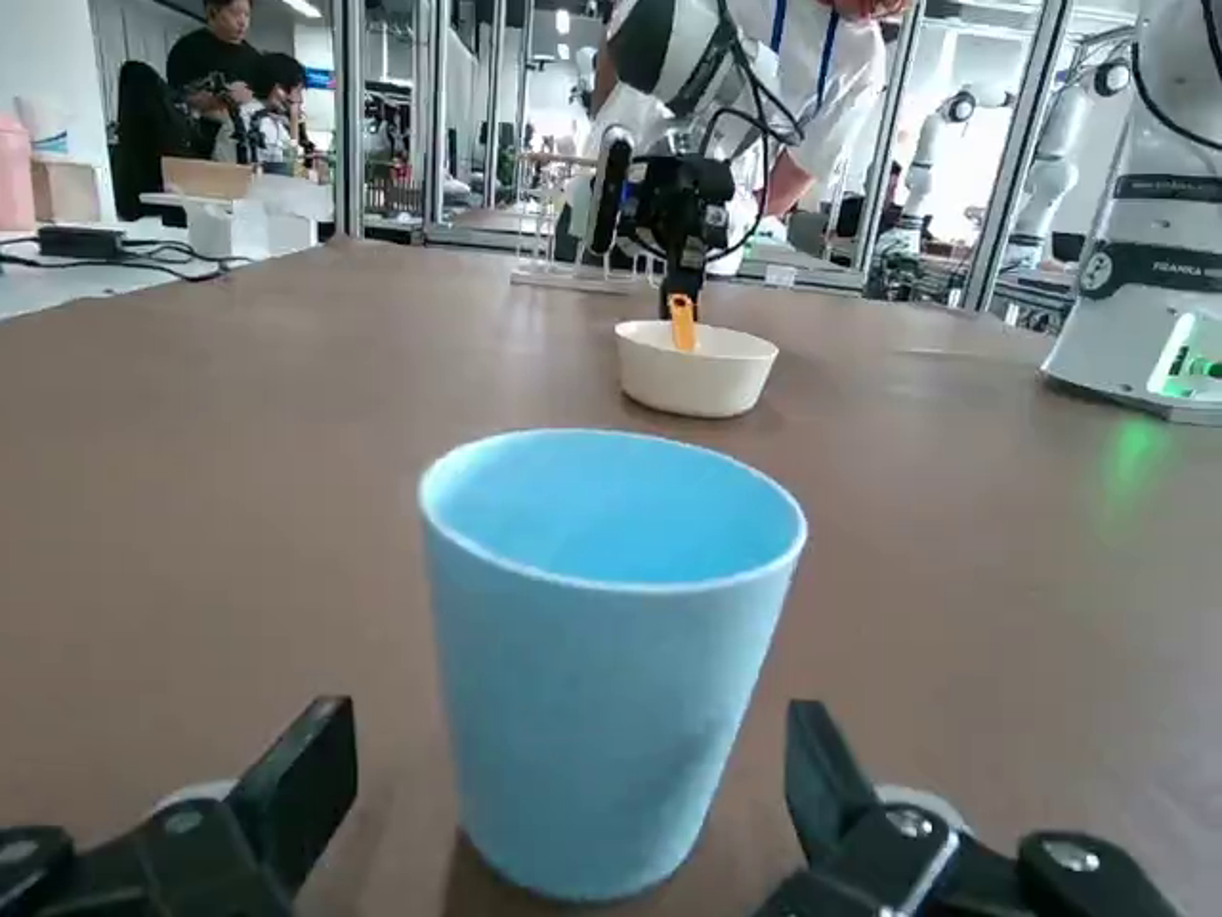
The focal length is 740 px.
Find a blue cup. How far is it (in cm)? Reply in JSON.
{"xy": [613, 568], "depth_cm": 18.5}
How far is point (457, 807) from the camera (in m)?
0.177
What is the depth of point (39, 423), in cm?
37.0
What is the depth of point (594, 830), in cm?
14.6
